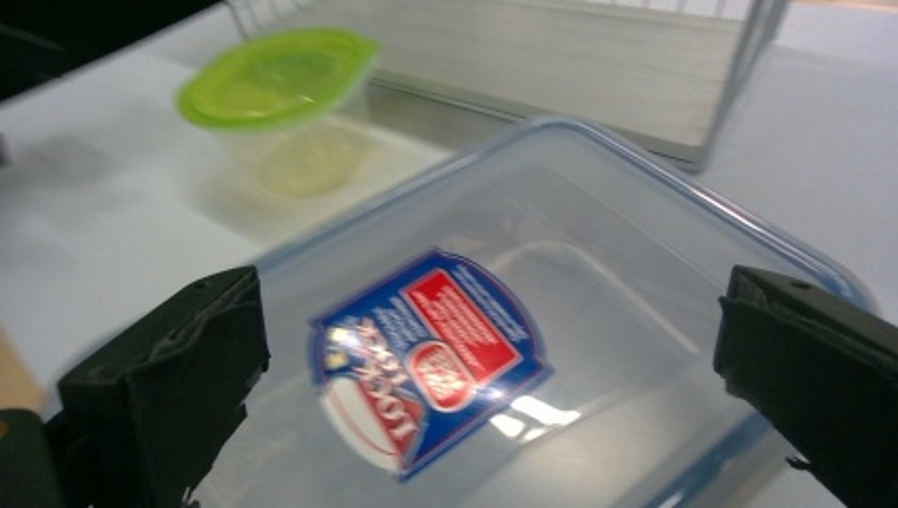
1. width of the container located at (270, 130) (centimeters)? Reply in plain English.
The physical width of the container located at (270, 130) comes out to 12.0 centimeters.
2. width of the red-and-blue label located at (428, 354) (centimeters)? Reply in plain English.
The physical width of the red-and-blue label located at (428, 354) comes out to 5.3 centimeters.
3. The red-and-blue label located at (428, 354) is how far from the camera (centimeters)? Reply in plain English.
Measured from the camera, the red-and-blue label located at (428, 354) is 11.1 centimeters away.
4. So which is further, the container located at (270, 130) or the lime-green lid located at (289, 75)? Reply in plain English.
Measured from the camera, the farther of the container located at (270, 130) and the lime-green lid located at (289, 75) is the lime-green lid.
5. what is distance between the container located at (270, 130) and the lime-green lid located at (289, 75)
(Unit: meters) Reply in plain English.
A straight line from the container located at (270, 130) to the lime-green lid located at (289, 75) would be 0.061 meters long.
